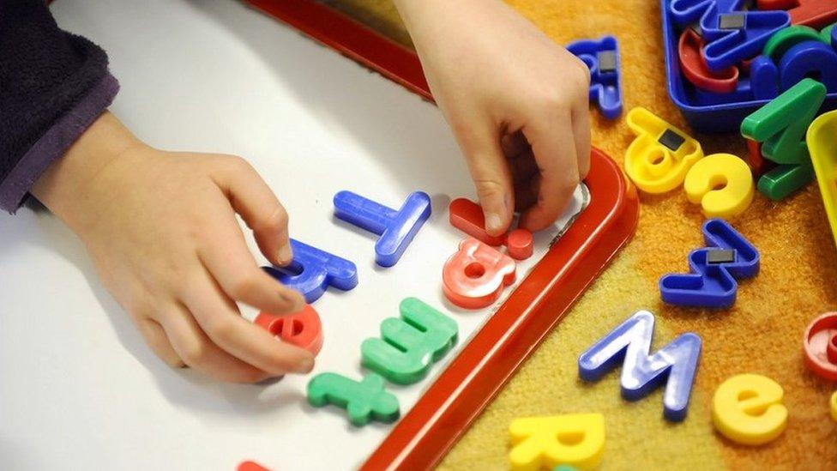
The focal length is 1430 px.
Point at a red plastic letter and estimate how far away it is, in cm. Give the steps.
Pixel: (477, 229)
Edges: (448, 207), (531, 252)
Apparent size = √((531 - 448)² + (252 - 207)²) = 94 px
Actual size ≈ 3.2 cm
Depth = focal length · actual size / apparent size = 1430 · 3.2 / 94 = 48.7 cm
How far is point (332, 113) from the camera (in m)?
0.533
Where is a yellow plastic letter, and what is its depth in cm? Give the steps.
Pixel: (659, 153)
Edges: (638, 106), (674, 188)
Apparent size = √((674 - 638)² + (188 - 106)²) = 90 px
Actual size ≈ 3.2 cm
Depth = focal length · actual size / apparent size = 1430 · 3.2 / 90 = 50.8 cm
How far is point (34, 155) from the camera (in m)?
0.483
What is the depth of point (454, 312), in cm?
47.2
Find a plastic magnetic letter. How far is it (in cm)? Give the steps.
Pixel: (645, 364)
Edges: (593, 345), (694, 380)
Apparent size = √((694 - 593)² + (380 - 345)²) = 107 px
Actual size ≈ 3.4 cm
Depth = focal length · actual size / apparent size = 1430 · 3.4 / 107 = 45.4 cm
